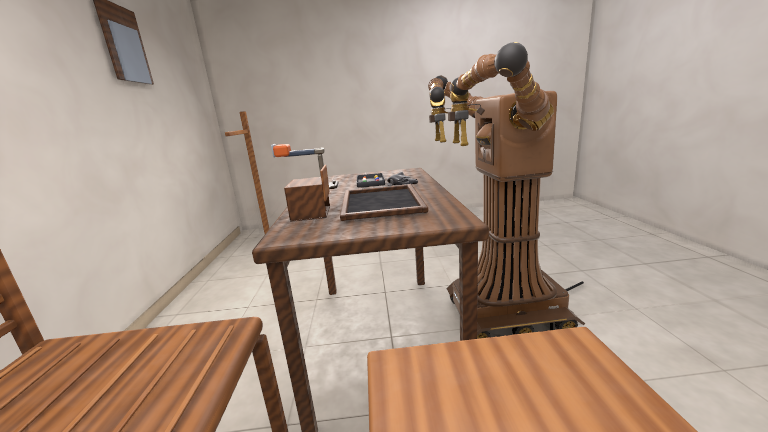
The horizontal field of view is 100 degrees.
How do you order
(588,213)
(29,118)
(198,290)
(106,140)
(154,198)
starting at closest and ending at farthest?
(29,118) < (106,140) < (154,198) < (198,290) < (588,213)

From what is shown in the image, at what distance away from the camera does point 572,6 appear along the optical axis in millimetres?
3197

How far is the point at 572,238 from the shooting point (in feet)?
8.896

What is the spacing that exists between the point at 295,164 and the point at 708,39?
3494 mm

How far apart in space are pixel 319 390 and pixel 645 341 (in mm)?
1539

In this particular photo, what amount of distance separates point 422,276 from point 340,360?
31.89 inches

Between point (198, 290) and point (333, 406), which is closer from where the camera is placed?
point (333, 406)

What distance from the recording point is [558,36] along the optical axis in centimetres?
327.0

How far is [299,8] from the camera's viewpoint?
3040 millimetres

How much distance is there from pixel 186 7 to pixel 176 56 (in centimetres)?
61.0

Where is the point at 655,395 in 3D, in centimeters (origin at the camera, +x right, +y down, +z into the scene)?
(45.1, 29.8, 53.5)

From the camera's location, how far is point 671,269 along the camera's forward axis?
6.962ft

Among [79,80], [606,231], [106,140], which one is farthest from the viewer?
[606,231]

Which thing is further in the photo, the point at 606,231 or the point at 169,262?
the point at 606,231

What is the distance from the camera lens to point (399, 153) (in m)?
3.511

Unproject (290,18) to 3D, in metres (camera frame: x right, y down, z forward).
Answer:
(-0.887, -1.873, 3.059)

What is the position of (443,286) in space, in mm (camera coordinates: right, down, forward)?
(397, 470, 2150)

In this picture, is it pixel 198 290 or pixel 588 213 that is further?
pixel 588 213

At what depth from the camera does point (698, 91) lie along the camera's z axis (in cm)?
233.3

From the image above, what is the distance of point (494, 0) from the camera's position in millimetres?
3133

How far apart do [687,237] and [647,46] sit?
1.607 m

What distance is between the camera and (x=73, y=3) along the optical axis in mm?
1706

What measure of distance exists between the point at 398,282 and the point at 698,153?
240.4 cm
